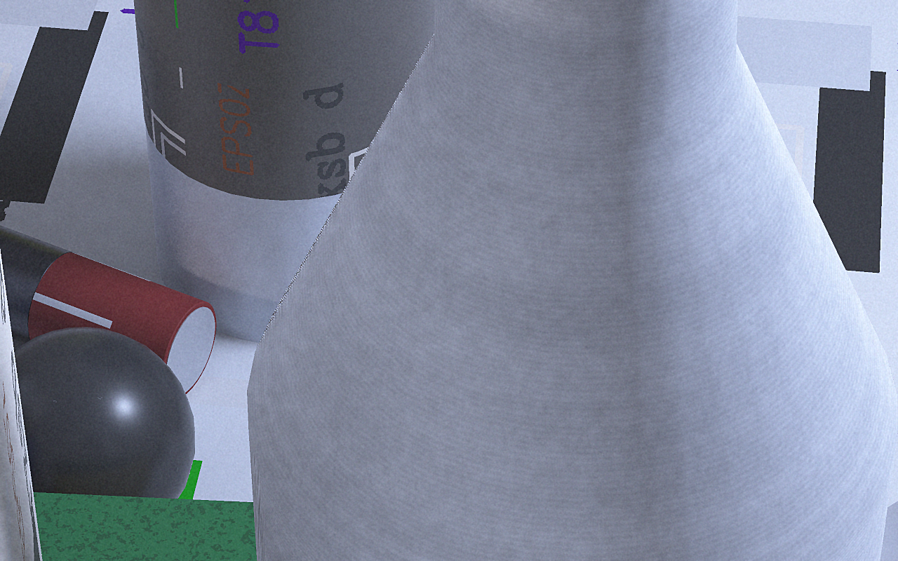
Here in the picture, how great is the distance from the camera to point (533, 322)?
318mm

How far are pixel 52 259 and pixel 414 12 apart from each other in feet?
0.303

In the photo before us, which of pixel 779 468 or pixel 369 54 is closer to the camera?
pixel 779 468

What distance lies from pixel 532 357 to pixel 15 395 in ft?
0.279

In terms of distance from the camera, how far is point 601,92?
0.306m

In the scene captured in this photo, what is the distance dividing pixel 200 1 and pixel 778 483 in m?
0.268

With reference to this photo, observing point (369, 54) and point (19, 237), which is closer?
point (369, 54)

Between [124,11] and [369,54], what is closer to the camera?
[369,54]

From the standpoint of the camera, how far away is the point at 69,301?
613 mm

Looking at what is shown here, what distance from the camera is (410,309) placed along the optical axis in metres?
0.324

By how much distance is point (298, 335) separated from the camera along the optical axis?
0.343m

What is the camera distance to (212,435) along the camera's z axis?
0.612 m

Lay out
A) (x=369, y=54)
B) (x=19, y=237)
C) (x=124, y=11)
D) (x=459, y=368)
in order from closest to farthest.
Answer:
(x=459, y=368) < (x=369, y=54) < (x=19, y=237) < (x=124, y=11)

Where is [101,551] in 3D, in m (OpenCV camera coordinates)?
(-0.061, 0.047, 0.535)

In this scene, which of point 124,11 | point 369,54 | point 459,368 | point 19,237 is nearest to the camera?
point 459,368

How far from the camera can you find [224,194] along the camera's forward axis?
0.606 metres

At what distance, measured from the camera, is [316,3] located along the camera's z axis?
572 millimetres

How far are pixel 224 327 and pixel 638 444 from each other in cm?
31.7

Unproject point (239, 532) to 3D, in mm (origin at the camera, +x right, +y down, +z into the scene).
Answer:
(-37, 44, 538)

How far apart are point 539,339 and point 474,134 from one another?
2.2cm

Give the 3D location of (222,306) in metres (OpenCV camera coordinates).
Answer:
(-0.047, 0.005, 0.628)

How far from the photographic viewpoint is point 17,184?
668 mm

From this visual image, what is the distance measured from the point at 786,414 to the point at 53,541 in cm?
23.4
